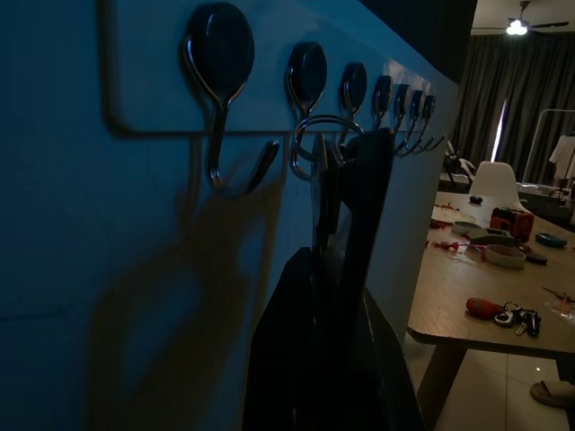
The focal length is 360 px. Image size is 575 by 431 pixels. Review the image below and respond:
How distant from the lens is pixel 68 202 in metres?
0.07

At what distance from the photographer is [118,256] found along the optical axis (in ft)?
0.27

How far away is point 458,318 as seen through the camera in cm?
57.2

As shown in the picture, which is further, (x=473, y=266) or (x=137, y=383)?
(x=473, y=266)

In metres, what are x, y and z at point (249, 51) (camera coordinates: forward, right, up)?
(0.089, -0.011, 0.042)

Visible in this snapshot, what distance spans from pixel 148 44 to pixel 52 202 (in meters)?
0.04

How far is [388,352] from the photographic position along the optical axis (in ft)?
0.23

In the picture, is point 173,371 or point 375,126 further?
point 375,126

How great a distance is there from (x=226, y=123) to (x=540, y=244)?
1.09 m

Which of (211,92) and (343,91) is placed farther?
(343,91)

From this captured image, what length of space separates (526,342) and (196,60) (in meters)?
0.63

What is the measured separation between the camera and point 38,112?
0.199 feet

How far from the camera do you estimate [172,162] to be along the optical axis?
8.7 centimetres

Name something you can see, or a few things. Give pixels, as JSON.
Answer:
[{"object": "metal key ring", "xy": [315, 147]}]

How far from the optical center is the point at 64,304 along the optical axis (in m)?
0.07

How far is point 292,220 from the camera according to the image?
149 mm

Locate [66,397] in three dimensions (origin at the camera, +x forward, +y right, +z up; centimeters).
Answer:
(7.9, -5.1, -4.0)

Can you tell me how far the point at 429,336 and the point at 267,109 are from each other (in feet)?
1.68
